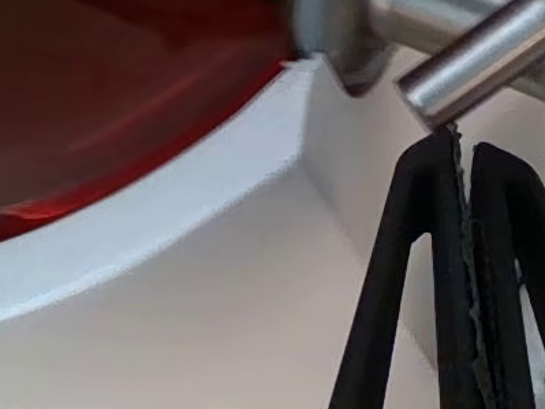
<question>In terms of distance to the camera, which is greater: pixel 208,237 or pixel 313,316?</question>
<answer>pixel 313,316</answer>
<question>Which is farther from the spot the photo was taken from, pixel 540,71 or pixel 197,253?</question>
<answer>pixel 197,253</answer>
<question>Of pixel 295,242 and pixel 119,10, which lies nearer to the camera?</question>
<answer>pixel 119,10</answer>
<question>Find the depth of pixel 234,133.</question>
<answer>approx. 0.135 m</answer>
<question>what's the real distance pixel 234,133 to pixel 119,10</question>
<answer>approx. 0.025 m</answer>
